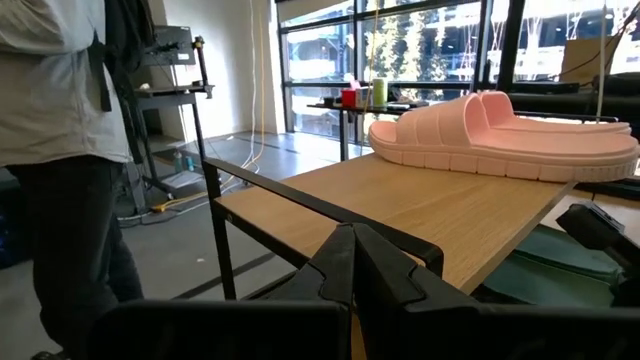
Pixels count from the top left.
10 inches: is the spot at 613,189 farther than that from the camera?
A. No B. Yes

B

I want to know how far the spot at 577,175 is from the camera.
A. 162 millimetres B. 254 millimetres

B

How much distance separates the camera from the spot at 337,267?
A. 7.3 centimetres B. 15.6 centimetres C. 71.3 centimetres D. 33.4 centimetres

A

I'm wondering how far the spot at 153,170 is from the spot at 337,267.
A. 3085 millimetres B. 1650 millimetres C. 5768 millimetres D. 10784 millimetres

A

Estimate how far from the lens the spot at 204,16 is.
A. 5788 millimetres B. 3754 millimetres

B

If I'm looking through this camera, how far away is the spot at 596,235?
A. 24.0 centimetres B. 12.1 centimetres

A

